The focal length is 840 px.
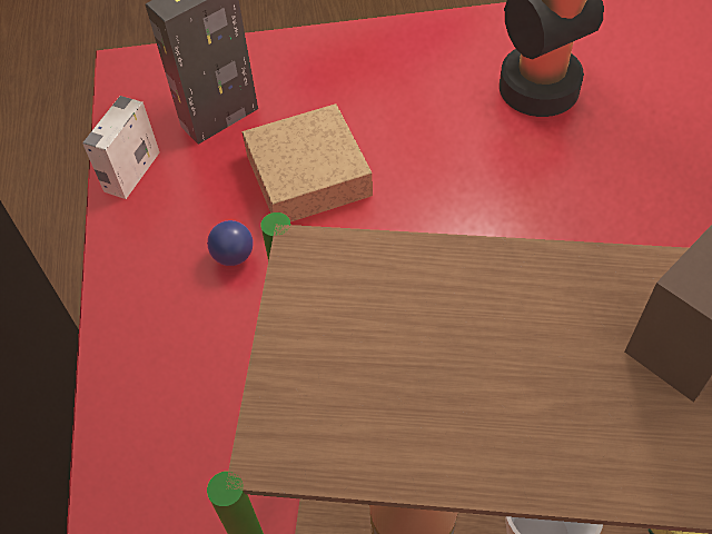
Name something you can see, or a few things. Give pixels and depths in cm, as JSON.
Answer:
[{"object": "box", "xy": [121, 147], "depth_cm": 87.7}, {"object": "ball", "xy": [229, 243], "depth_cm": 82.7}]

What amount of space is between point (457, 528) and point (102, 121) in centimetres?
53.4

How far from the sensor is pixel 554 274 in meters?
0.497

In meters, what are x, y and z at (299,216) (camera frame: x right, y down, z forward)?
(-0.059, -0.053, 0.888)

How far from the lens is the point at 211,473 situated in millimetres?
737

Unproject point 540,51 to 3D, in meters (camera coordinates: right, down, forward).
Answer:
(0.192, -0.225, 0.881)

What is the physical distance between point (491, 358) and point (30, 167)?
171.6 centimetres

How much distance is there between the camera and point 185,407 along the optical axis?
2.537ft

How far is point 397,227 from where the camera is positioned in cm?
88.2

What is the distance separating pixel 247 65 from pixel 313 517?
49.3 cm

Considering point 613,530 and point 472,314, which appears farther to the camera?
point 613,530

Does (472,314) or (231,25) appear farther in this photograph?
(231,25)

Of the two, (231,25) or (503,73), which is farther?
(503,73)

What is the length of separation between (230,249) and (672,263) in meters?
0.452

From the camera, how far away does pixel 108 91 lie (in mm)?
1013

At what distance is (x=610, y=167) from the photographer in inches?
36.13

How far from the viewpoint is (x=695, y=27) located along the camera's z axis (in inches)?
40.97

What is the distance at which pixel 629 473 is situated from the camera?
16.82 inches
